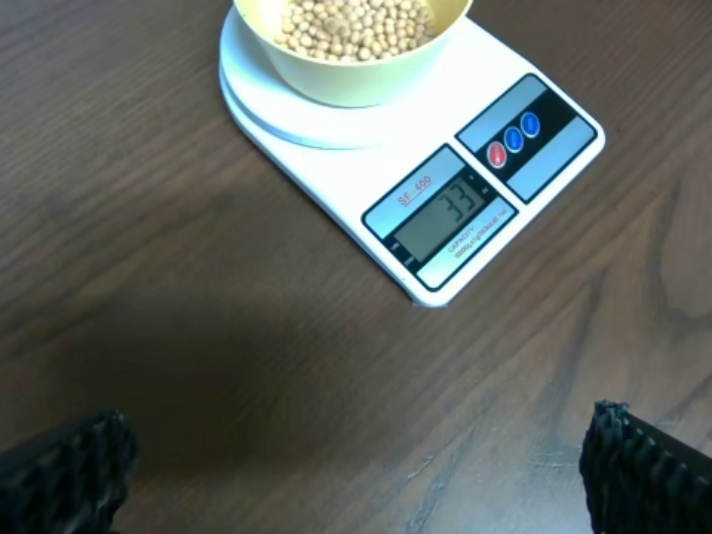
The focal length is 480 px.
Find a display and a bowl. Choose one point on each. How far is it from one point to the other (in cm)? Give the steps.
Display: pixel (456, 202), depth ~ 25.5 cm
Bowl: pixel (361, 83), depth ~ 22.4 cm
Offset in the image plane ~ 7.1 cm
Depth offset = 25.5 - 22.4 = 3.1 cm
Total distance = sqrt(offset in the image plane**2 + depth offset**2) = sqrt(7.1**2 + 3.1**2) = 7.7 cm
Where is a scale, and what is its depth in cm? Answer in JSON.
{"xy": [433, 169], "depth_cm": 25.9}
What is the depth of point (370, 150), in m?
0.260
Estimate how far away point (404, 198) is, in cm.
25.3
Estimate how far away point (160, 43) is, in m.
0.321
